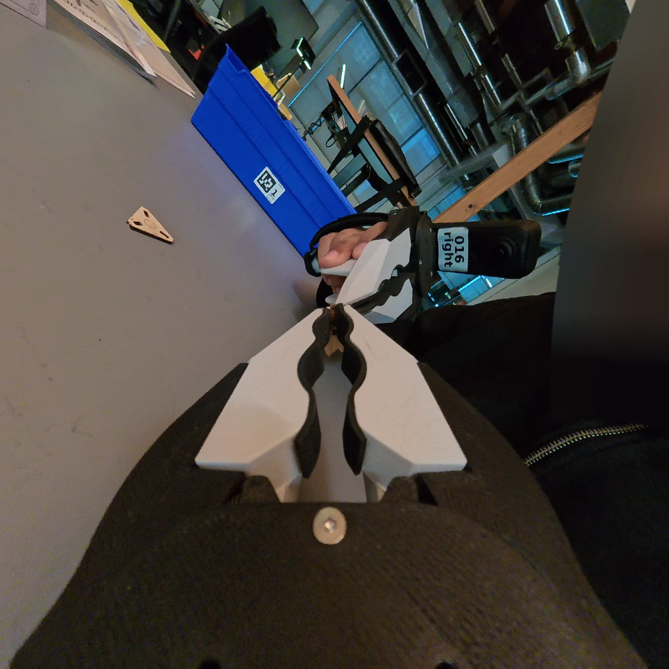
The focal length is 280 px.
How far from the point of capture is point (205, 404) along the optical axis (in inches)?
3.10

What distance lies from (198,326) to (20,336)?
0.267 ft

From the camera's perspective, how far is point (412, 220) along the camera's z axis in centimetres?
22.3

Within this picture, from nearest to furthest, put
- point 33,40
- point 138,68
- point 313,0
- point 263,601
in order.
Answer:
point 263,601 < point 33,40 < point 138,68 < point 313,0

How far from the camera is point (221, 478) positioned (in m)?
0.061

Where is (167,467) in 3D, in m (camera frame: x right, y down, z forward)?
(-0.038, 0.030, 0.063)

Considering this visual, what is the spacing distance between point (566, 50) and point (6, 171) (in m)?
3.346

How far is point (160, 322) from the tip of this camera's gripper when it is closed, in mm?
97

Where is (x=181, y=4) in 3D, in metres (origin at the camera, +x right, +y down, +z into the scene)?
(-0.843, -1.811, 1.542)

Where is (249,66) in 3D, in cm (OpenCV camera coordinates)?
(-58.7, -184.6, 193.5)

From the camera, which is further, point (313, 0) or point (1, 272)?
point (313, 0)

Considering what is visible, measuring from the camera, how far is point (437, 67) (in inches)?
158.79

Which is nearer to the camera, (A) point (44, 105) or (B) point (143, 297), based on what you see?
(B) point (143, 297)

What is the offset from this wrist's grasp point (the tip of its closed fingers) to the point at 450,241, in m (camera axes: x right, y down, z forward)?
(0.107, -0.071, 0.105)

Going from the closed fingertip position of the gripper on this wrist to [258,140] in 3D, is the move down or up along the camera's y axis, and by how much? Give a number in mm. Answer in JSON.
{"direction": "up", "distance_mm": 255}

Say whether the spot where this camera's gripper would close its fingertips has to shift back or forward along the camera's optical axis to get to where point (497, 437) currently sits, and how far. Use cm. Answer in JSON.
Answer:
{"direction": "back", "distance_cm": 8.2}

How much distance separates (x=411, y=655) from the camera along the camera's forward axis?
0.123 ft

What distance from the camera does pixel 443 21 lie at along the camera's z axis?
3.401 m

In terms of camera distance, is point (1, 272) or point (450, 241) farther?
point (450, 241)

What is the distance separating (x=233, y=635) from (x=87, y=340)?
0.422 ft

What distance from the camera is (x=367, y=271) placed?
0.176m

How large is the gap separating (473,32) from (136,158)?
4.919 meters

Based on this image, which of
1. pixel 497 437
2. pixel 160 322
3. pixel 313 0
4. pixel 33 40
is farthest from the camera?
pixel 313 0

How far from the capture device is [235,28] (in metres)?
1.613

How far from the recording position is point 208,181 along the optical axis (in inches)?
12.86

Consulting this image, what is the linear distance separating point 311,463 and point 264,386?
111 millimetres
